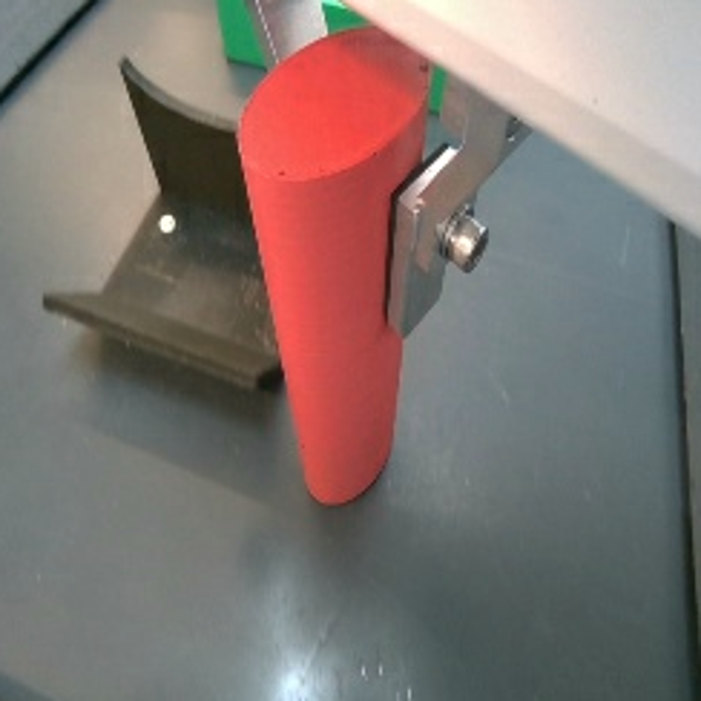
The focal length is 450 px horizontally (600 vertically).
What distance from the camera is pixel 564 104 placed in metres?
0.069

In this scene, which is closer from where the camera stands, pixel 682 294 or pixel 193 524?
pixel 193 524

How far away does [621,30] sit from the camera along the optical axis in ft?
0.204

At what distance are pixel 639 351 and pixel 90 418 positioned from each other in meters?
0.306

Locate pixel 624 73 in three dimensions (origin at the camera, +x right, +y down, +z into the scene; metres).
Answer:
(0.039, -0.030, 0.063)

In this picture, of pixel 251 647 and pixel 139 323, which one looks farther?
pixel 139 323

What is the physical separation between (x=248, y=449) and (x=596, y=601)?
17.2 cm

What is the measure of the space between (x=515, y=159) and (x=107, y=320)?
10.92 inches

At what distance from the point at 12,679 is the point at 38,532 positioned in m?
0.047

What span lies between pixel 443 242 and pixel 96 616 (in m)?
0.195

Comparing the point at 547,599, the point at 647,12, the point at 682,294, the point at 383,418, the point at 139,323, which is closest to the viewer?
the point at 647,12

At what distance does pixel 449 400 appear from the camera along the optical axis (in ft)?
0.798

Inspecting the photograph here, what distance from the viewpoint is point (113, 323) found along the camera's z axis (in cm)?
21.8

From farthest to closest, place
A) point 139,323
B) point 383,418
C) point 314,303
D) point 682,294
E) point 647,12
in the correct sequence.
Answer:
point 682,294, point 139,323, point 383,418, point 314,303, point 647,12

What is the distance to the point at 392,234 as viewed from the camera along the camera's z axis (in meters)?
0.123

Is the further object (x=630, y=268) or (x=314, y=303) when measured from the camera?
(x=630, y=268)

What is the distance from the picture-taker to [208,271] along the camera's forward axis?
27.0 cm

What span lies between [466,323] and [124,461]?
0.641 feet

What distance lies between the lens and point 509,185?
0.312 metres

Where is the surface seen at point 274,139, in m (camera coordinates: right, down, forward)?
(-0.018, -0.038, 0.107)

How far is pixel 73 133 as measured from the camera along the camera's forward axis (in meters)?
0.333

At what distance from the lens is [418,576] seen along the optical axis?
0.677ft

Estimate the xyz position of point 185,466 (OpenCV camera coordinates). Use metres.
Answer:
(-0.084, 0.044, 0.227)
